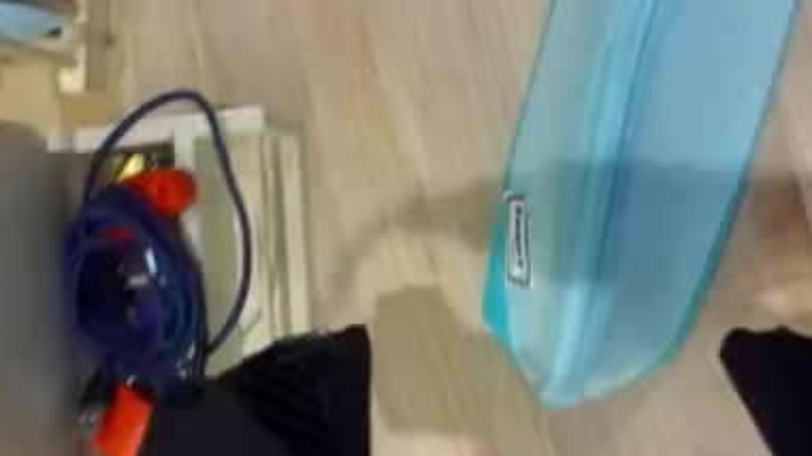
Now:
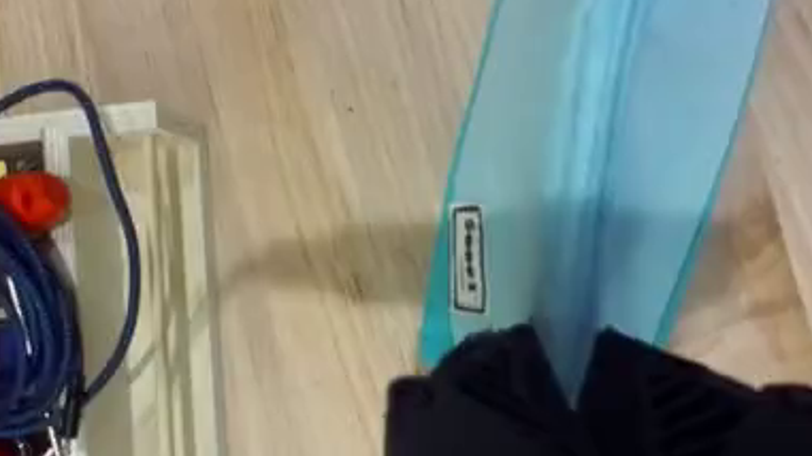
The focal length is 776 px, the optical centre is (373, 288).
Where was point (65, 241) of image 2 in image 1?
[191, 221]
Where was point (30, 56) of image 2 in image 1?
[160, 63]
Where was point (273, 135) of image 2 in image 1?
[359, 128]
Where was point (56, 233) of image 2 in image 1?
[184, 215]
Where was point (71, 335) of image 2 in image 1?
[197, 300]
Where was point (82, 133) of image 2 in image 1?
[204, 133]
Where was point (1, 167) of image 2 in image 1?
[139, 159]
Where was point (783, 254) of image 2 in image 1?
[807, 231]
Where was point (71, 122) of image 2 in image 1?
[195, 125]
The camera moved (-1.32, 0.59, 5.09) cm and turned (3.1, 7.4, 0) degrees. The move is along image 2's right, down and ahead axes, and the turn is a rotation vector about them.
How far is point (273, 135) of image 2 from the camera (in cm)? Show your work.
Match in image 1: (359, 128)
Lens distortion: small
Corrected for the turn = (359, 128) rotated by (-3.1, -7.4, 0) degrees = (259, 170)
Shift in y = 170 - 135 = 35 px
Pixels from centre = 170 - 288 = -118 px
Depth = (focal length * move down - pixels from centre * move ahead) / shift = (776 * 0.59 - (-118) * 5.09) / 35 = (457.84 - (-600.62)) / 35 = 1058.46 / 35 = 30.2 cm
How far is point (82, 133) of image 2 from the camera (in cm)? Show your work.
Match in image 1: (204, 133)
Lens distortion: small
Corrected for the turn = (204, 133) rotated by (-3.1, -7.4, 0) degrees = (98, 171)
Shift in y = 171 - 133 = 38 px
Pixels from centre = 171 - 288 = -117 px
Depth = (focal length * move down - pixels from centre * move ahead) / shift = (776 * 0.59 - (-117) * 5.09) / 38 = (457.84 - (-595.53)) / 38 = 1053.37 / 38 = 27.7 cm
